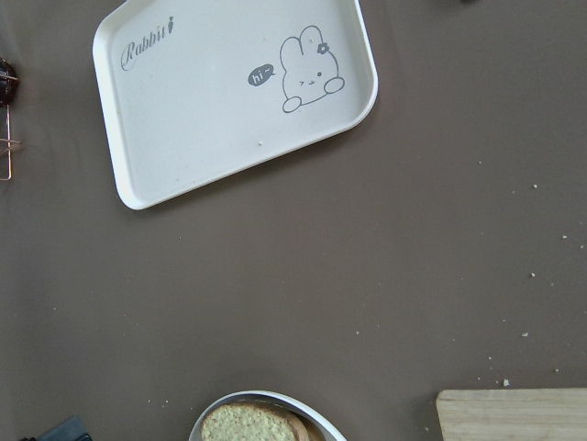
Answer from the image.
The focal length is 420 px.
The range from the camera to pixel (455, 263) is 12.0 inches.
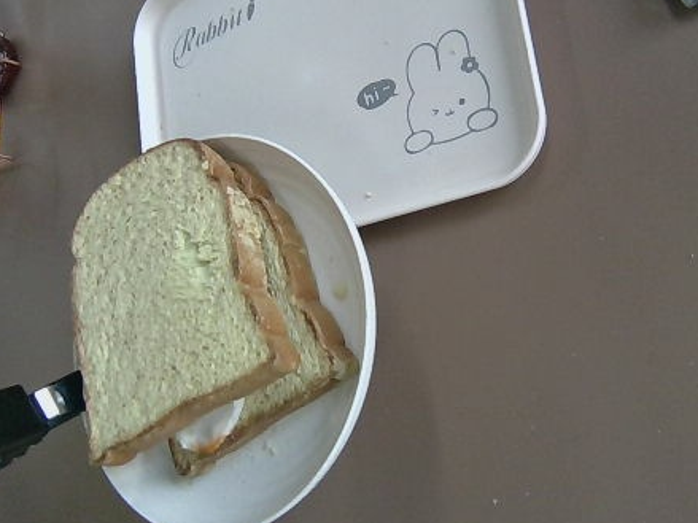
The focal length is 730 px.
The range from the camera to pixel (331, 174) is 18.0 inches.
